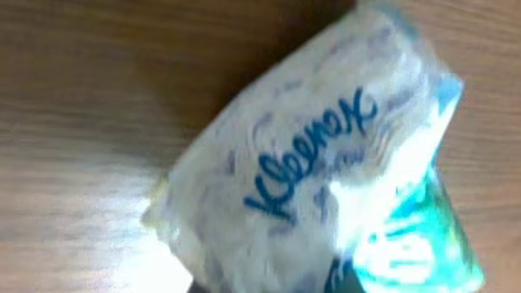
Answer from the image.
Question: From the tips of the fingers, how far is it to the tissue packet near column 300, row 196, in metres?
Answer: 0.028

